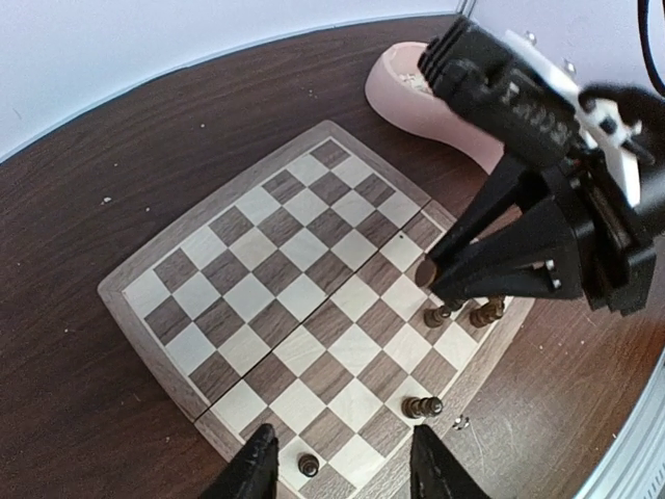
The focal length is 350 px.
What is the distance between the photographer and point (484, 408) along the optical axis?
27.8 centimetres

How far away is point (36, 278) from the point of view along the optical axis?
26.4 centimetres

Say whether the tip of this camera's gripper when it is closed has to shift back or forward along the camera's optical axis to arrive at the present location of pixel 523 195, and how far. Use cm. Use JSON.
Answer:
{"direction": "forward", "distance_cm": 5.8}

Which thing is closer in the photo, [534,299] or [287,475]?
[287,475]

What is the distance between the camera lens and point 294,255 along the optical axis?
287 millimetres

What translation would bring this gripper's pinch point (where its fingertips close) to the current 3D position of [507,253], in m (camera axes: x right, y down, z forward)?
(0.071, -0.056, 0.048)

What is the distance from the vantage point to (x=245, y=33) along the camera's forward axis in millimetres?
451

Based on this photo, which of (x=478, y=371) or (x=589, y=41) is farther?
(x=589, y=41)

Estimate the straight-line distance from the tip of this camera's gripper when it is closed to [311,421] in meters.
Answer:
0.16

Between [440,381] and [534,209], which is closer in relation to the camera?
[534,209]

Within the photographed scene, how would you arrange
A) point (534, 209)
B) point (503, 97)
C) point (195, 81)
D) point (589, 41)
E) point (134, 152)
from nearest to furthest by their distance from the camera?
point (503, 97), point (534, 209), point (134, 152), point (195, 81), point (589, 41)

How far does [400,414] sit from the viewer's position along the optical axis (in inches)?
9.65

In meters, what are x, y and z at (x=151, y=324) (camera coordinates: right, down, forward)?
(-0.150, 0.051, 0.245)

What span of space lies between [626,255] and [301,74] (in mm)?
442

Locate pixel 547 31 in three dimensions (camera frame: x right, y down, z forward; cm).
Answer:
(42.1, -46.7, 52.8)

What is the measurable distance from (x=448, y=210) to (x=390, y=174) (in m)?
0.08

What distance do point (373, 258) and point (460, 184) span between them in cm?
16.4

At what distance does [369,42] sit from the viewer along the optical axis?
0.49 metres

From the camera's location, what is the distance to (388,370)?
0.26m

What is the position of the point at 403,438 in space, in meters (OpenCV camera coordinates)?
(0.046, 0.135, 0.238)

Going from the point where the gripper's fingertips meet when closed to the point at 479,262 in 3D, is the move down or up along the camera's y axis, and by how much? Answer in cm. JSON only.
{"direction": "up", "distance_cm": 5.2}

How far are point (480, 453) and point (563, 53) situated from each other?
72.3 centimetres

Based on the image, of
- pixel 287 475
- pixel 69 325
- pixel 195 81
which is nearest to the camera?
pixel 287 475

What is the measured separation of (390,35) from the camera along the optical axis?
510 millimetres

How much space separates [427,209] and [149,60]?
0.43 meters

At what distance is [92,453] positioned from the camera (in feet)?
0.69

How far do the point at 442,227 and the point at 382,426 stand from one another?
0.19 meters
